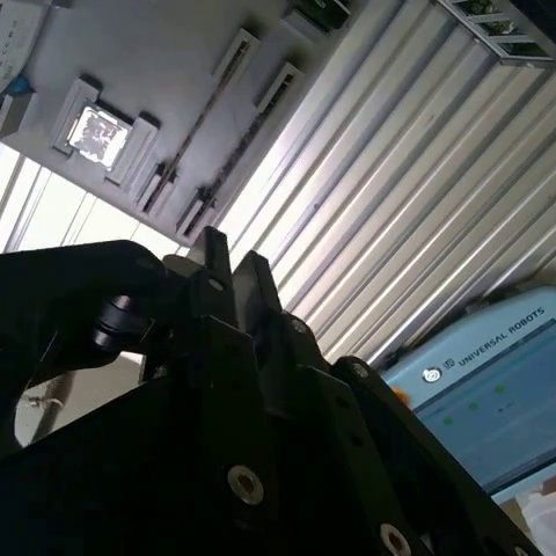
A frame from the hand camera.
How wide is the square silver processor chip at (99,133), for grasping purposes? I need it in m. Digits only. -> 0.036
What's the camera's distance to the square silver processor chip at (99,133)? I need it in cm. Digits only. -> 32.5
